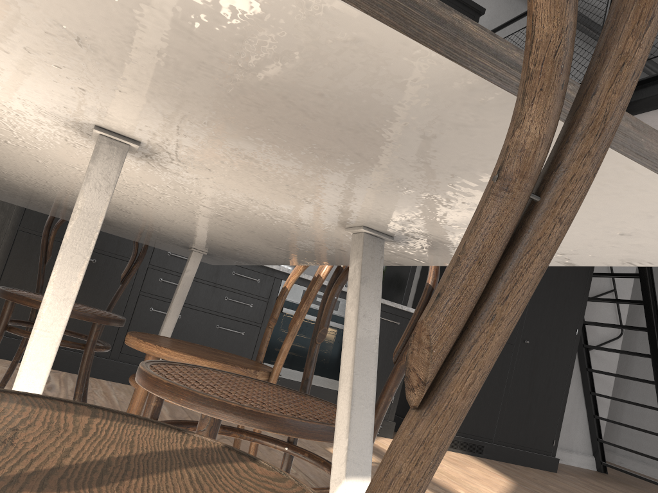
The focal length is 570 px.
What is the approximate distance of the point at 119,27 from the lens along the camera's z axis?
0.39 m

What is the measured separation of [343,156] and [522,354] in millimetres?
4510

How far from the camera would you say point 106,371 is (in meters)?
3.32

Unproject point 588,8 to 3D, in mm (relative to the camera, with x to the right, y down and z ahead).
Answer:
(2617, -2452, 5750)

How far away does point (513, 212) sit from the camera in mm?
264

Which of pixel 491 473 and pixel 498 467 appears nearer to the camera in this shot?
pixel 491 473

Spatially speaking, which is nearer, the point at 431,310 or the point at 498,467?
the point at 431,310

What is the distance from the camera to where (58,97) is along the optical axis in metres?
0.60

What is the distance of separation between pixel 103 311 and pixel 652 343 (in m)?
4.64

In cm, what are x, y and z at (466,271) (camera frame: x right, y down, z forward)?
(6, 1, 26)

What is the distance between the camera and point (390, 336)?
4.15 metres

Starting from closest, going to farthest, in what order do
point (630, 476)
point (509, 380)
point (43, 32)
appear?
point (43, 32) < point (509, 380) < point (630, 476)

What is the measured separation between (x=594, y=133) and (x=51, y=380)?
3123mm

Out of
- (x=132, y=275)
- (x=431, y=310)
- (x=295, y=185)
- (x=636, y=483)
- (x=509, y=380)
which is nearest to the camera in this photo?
(x=431, y=310)

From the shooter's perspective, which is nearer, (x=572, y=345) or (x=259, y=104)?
(x=259, y=104)

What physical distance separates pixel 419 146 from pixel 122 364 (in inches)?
129

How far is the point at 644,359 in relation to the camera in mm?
7367

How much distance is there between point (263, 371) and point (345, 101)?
1211 mm

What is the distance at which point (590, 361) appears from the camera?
5.71 metres

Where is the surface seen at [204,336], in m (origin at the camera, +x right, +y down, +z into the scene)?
(-0.78, 0.53, 3.58)

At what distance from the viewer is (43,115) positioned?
2.28 ft

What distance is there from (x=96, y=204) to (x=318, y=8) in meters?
0.50

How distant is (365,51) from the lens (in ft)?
1.10
